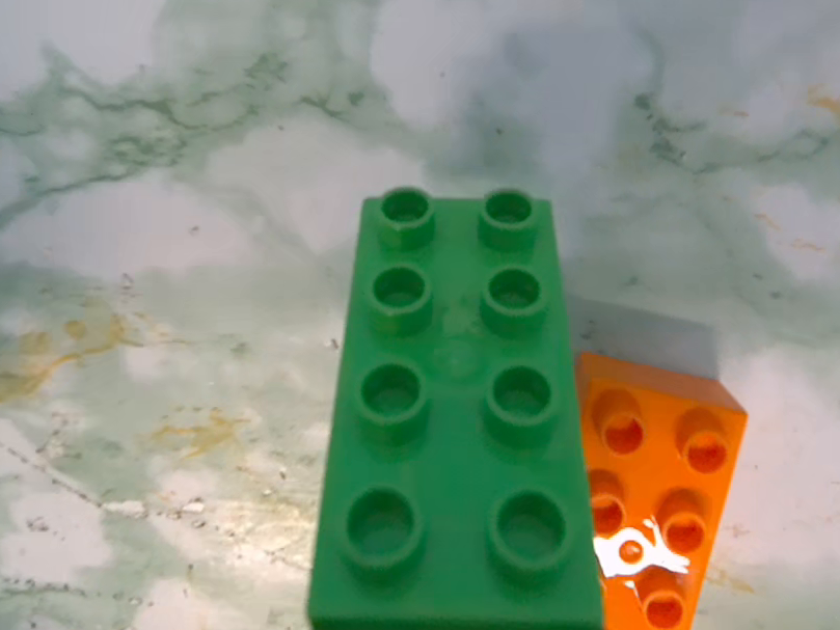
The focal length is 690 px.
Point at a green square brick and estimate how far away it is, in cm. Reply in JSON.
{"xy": [457, 578], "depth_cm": 7.6}
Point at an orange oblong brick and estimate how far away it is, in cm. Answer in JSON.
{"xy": [665, 422], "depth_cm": 13.8}
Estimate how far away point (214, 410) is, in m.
0.17
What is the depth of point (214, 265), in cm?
16.0
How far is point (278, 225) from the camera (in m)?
0.16
